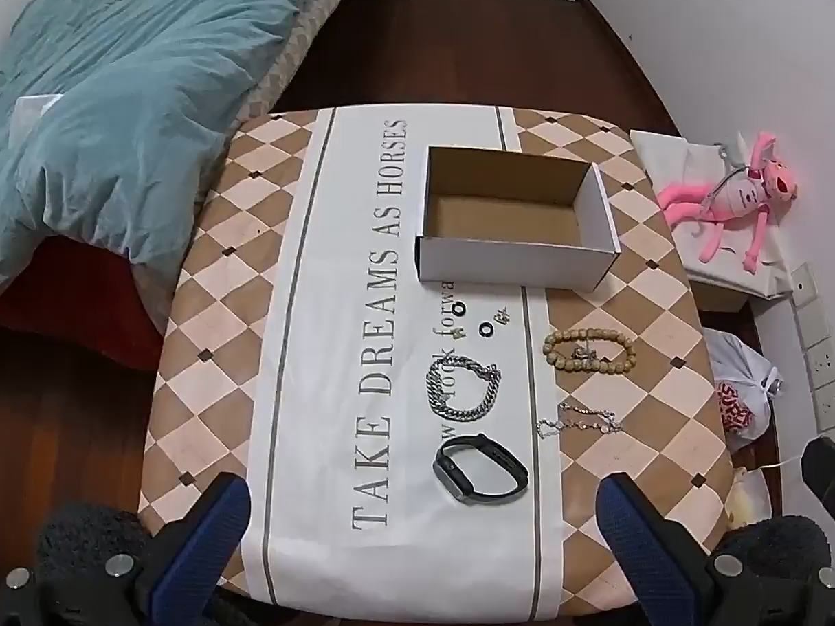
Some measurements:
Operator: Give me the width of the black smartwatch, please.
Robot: 7.3 cm
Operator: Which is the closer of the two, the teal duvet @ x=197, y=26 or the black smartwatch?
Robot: the black smartwatch
